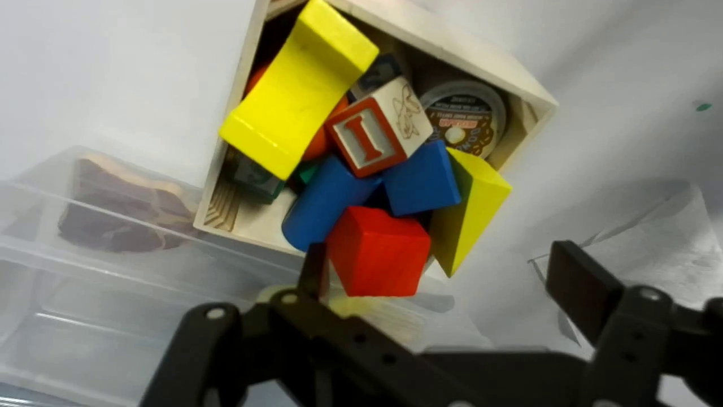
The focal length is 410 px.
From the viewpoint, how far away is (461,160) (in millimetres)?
191

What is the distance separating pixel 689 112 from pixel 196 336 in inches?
11.84

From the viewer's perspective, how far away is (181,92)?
226 mm

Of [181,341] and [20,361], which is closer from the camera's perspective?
[181,341]

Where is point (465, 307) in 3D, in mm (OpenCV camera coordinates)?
(90, 90, 370)

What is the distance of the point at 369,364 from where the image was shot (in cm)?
8.3

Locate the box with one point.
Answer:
(479, 59)

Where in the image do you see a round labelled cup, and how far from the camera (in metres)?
[468,116], 0.192 metres

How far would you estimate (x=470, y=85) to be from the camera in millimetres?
184

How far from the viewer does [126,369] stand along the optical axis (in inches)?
15.07

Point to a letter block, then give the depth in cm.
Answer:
(364, 135), 17.5 cm

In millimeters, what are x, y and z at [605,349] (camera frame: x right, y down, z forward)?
(51, 30, 87)

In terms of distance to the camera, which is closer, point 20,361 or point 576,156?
point 576,156

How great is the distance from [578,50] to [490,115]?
0.261ft

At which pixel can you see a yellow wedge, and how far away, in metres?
(477,203), 0.183 metres

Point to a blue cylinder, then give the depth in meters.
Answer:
(330, 203), 0.204 meters

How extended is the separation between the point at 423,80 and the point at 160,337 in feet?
1.02

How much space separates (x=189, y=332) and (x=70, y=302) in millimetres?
291

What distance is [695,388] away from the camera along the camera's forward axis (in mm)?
113

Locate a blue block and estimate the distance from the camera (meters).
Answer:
[422,180], 0.187 meters

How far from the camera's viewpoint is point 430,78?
18.7cm

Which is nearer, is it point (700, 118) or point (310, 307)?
point (310, 307)

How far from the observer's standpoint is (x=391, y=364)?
3.28 inches
